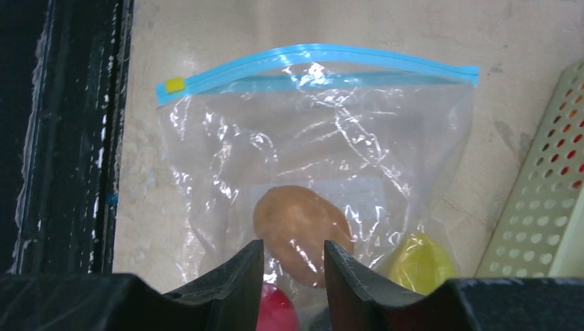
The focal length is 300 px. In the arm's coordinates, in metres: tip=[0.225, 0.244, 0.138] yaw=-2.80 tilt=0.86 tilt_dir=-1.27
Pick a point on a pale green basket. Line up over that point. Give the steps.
Pale green basket: at (536, 245)
Going straight down, the gripper lands at: (288, 231)
Offset right in the image ≈ 0.186 m
Offset up in the image ≈ -0.012 m
Image right, in the arm's axes = (cos(yaw), sin(yaw)) = (cos(-2.80), sin(-2.80)) = (-0.942, -0.335)
Image up, in the arm's axes = (-sin(yaw), cos(yaw)) = (0.335, -0.942)
Move = offset right × image right + offset up × image up = 0.186 × (-0.942, -0.335) + (-0.012) × (0.335, -0.942) = (-0.179, -0.051) m
Target = tip + move = (0.225, 0.244) + (-0.179, -0.051) = (0.046, 0.193) m
Length of the move = √((-0.179)² + (-0.051)²) = 0.186 m
Lined up to begin with (within 0.02 m)? 0.186 ≥ 0.02, so no
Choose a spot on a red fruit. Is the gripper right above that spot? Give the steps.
Red fruit: at (282, 317)
Going straight down, the gripper lands at: (288, 231)
Offset right in the image ≈ -0.005 m
Offset up in the image ≈ -0.062 m
Image right, in the arm's axes = (cos(yaw), sin(yaw)) = (cos(-2.80), sin(-2.80)) = (-0.942, -0.335)
Image up, in the arm's axes = (-sin(yaw), cos(yaw)) = (0.335, -0.942)
Move = offset right × image right + offset up × image up = -0.005 × (-0.942, -0.335) + (-0.062) × (0.335, -0.942) = (-0.016, 0.060) m
Target = tip + move = (0.225, 0.244) + (-0.016, 0.060) = (0.209, 0.304) m
Length of the move = √((-0.016)² + 0.060²) = 0.062 m
Lined up (within 0.02 m)? 0.062 ≥ 0.02, so no
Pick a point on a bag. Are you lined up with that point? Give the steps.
Bag: at (333, 120)
Going straight down, the gripper lands at: (288, 231)
Offset right in the image ≈ 0.045 m
Offset up in the image ≈ 0.101 m
Image right, in the arm's axes = (cos(yaw), sin(yaw)) = (cos(-2.80), sin(-2.80)) = (-0.942, -0.335)
Image up, in the arm's axes = (-sin(yaw), cos(yaw)) = (0.335, -0.942)
Move = offset right × image right + offset up × image up = 0.045 × (-0.942, -0.335) + 0.101 × (0.335, -0.942) = (-0.009, -0.110) m
Target = tip + move = (0.225, 0.244) + (-0.009, -0.110) = (0.216, 0.134) m
Length of the move = √((-0.009)² + (-0.110)²) = 0.110 m
Lined up (within 0.02 m)? 0.110 ≥ 0.02, so no
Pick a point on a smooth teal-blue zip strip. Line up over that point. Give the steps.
Smooth teal-blue zip strip: at (217, 81)
Going straight down, the gripper lands at: (288, 231)
Offset right in the image ≈ -0.051 m
Offset up in the image ≈ 0.107 m
Image right, in the arm's axes = (cos(yaw), sin(yaw)) = (cos(-2.80), sin(-2.80)) = (-0.942, -0.335)
Image up, in the arm's axes = (-sin(yaw), cos(yaw)) = (0.335, -0.942)
Move = offset right × image right + offset up × image up = -0.051 × (-0.942, -0.335) + 0.107 × (0.335, -0.942) = (0.084, -0.084) m
Target = tip + move = (0.225, 0.244) + (0.084, -0.084) = (0.309, 0.160) m
Length of the move = √(0.084² + (-0.084)²) = 0.119 m
Lined up to begin with (within 0.02 m)? 0.119 ≥ 0.02, so no
